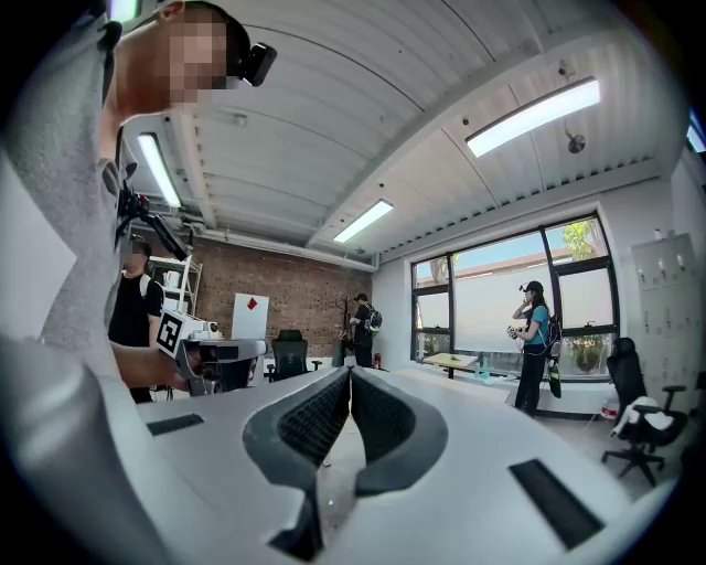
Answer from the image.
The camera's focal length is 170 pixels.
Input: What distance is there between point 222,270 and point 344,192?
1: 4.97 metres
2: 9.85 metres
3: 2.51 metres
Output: 3
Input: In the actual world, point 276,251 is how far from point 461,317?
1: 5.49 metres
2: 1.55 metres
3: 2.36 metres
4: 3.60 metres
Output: 4
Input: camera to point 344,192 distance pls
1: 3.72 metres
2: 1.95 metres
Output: 2
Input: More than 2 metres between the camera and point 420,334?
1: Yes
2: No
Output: 1
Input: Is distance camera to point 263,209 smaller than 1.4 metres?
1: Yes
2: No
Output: 2
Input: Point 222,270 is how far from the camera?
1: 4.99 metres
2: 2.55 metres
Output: 2
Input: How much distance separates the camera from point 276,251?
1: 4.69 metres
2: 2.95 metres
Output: 2
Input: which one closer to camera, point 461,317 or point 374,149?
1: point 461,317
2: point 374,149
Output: 2
